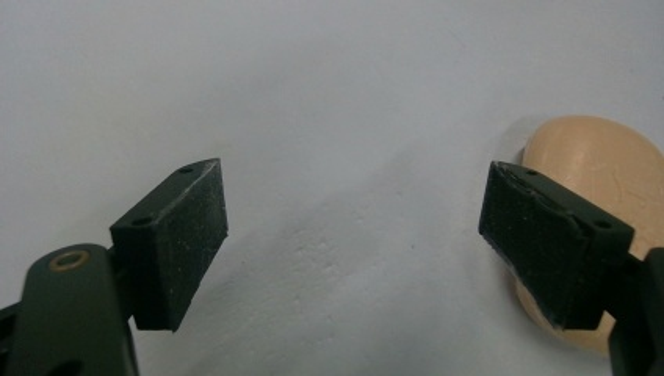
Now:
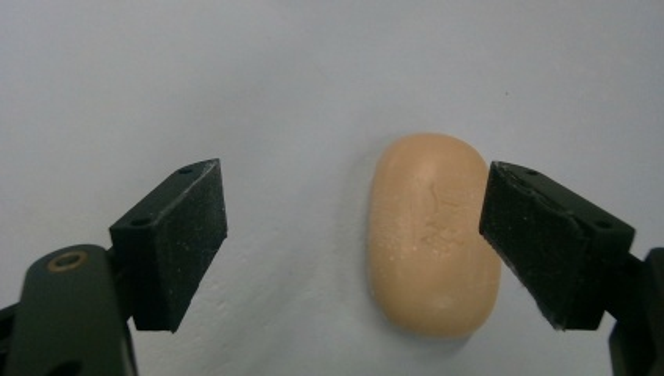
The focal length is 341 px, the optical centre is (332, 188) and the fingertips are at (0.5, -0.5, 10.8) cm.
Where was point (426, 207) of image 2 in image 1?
[607, 194]
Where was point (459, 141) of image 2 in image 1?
[629, 130]
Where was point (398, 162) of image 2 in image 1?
[555, 143]
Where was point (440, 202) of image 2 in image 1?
[625, 192]
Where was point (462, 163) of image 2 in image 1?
[640, 152]
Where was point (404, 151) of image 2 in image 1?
[561, 133]
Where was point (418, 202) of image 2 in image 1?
[594, 189]
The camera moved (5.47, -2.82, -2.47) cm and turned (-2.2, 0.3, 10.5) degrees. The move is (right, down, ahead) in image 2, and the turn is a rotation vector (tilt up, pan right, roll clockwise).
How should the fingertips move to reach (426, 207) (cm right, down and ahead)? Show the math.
Match in image 1: (607, 194)
Lens distortion: small
Without the rotation = (607, 194) rotated by (2.2, -0.3, -10.5) degrees = (600, 131)
Shift in x = 600 − 426 = 174 px
Pixels from centre = 600 − 332 = 268 px
Depth = (focal length × move right − pixels from centre × move ahead) ÷ shift = (341 × 5.47 − 268 × (-2.47)) ÷ 174 = (1865.27 − (-661.96)) ÷ 174 = 2527.23 ÷ 174 = 14.5 cm
Right of the camera = (x − centre x) × depth ÷ focal length = (426 − 332) × 14.5 ÷ 341 = 4.0 cm
Down from the camera = (y − centre y) × depth ÷ focal length = (207 − 188) × 14.5 ÷ 341 = 0.8 cm
From the fingertips = (right, down, depth) − fingertips = (4.0, 0.8, 14.5) − (0.5, -0.5, 10.8) = (3.5, 1.3, 3.7) cm
Between the fingers? no
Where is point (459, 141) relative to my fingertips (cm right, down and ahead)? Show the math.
Match in image 1: (629, 130)
Lens distortion: small
Without the rotation = (629, 130) rotated by (2.2, -0.3, -10.5) degrees = (612, 63)
Shift in x = 612 − 459 = 153 px
Pixels from centre = 612 − 332 = 280 px
Depth = (focal length × move right − pixels from centre × move ahead) ÷ shift = (341 × 5.47 − 280 × (-2.47)) ÷ 153 = (1865.27 − (-691.6)) ÷ 153 = 2556.87 ÷ 153 = 16.7 cm
Right of the camera = (x − centre x) × depth ÷ focal length = (459 − 332) × 16.7 ÷ 341 = 6.2 cm
Down from the camera = (y − centre y) × depth ÷ focal length = (141 − 188) × 16.7 ÷ 341 = -2.3 cm
From the fingertips = (right, down, depth) − fingertips = (6.2, -2.3, 16.7) − (0.5, -0.5, 10.8) = (5.7, -1.8, 5.9) cm
Between the fingers? no
